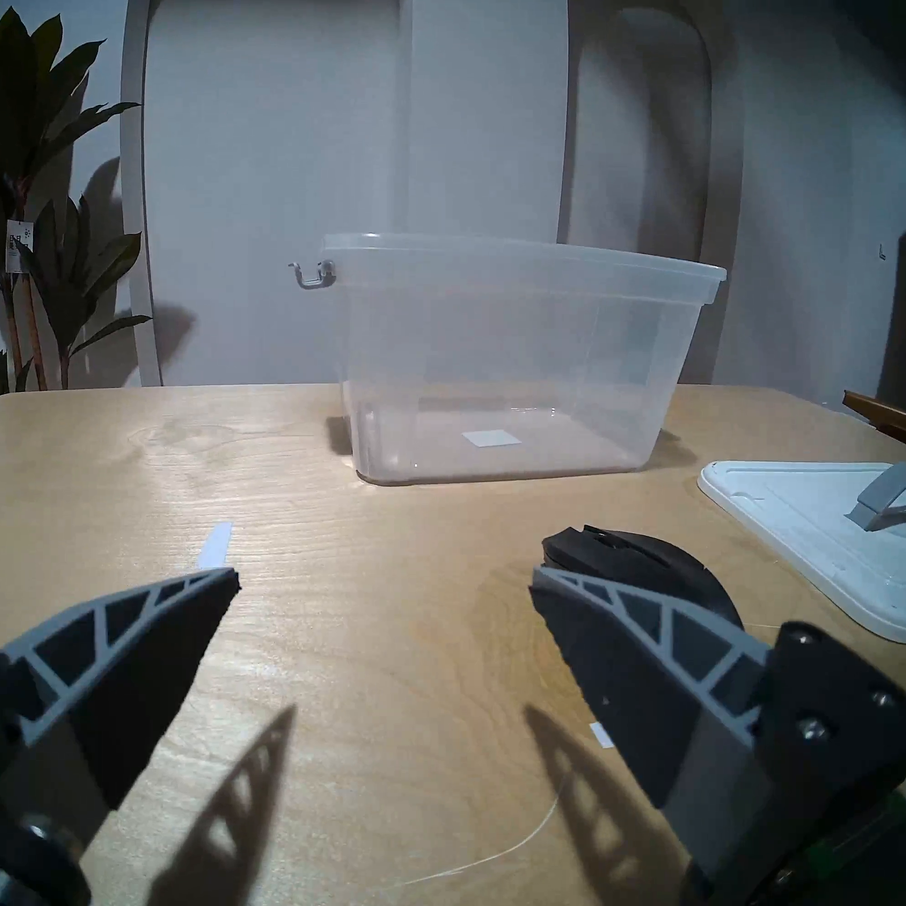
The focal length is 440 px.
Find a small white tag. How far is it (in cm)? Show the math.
Location: (484, 439)
Edges: (467, 440), (513, 436)
Span in pixels = √((513 − 467)² + (440 − 436)²) = 46 px
Actual span ≈ 3.4 cm
Distance = focal length × actual span / span in pixels = 440 × 3.4 / 46 = 32.5 cm
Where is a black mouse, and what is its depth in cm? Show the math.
Location: (626, 558)
Edges: (552, 535), (726, 592)
Span in pixels = √((726 − 552)² + (592 − 535)²) = 183 px
Actual span ≈ 7.9 cm
Distance = focal length × actual span / span in pixels = 440 × 7.9 / 183 = 19.0 cm
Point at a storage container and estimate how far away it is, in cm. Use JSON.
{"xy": [504, 356], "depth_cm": 28.4}
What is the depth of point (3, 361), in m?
1.014
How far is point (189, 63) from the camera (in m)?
1.143
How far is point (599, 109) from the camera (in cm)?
143.2
